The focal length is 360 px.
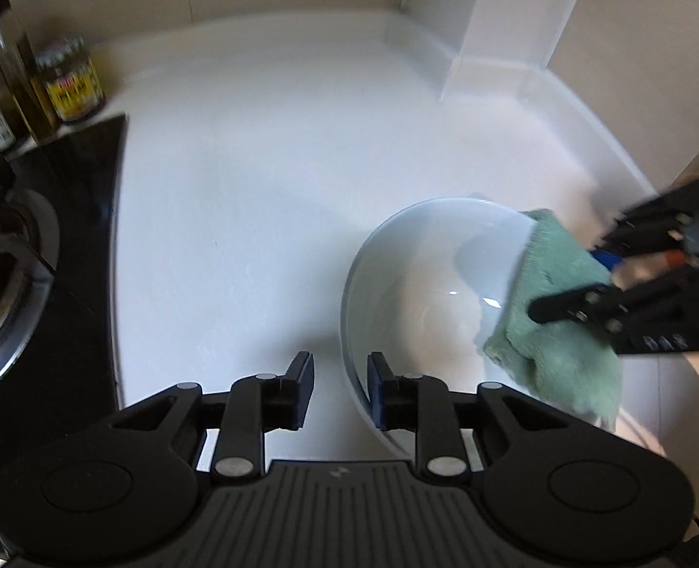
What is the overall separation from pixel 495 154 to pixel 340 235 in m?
0.187

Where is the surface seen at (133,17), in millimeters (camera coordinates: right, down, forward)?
(-241, -297, 271)

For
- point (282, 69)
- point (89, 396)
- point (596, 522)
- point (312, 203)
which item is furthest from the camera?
point (282, 69)

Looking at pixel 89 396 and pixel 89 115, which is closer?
pixel 89 396

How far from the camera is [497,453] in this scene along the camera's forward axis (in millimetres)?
72

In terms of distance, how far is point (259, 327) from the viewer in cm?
22.8

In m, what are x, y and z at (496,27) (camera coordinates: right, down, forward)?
(0.174, -0.300, 0.325)

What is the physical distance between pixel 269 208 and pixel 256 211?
10 millimetres

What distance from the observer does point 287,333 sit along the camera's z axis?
227 mm

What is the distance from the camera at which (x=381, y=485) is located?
0.188ft

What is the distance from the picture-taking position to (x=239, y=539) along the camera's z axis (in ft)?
0.144

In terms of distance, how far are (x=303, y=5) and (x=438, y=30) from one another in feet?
0.547

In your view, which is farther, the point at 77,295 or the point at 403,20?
the point at 403,20

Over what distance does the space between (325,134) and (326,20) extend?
0.201 meters

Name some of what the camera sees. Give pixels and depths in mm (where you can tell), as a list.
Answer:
- folded green fluffy cloth [565, 348]
- white counter [255, 193]: 287 mm
- black gas hob [4, 276]
- white bowl [415, 276]

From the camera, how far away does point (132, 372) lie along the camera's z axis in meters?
0.207

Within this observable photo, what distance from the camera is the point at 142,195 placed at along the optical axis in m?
0.285

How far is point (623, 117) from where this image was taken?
0.270 metres
